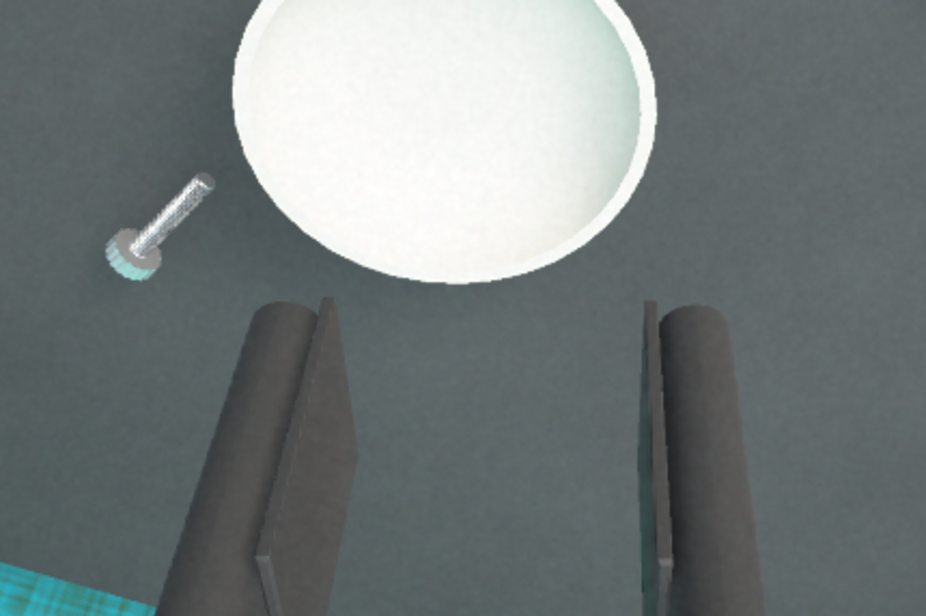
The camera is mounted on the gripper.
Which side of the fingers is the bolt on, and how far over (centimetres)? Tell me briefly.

Roughly 9.0 cm left for the bolt.

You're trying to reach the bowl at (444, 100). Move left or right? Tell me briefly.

Going by the photo, left.

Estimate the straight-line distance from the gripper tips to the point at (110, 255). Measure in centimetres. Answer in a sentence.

I estimate 17.6 cm.

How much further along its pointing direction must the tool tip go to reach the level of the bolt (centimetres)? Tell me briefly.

12.4 cm or so.

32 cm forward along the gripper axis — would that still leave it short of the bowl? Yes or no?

no

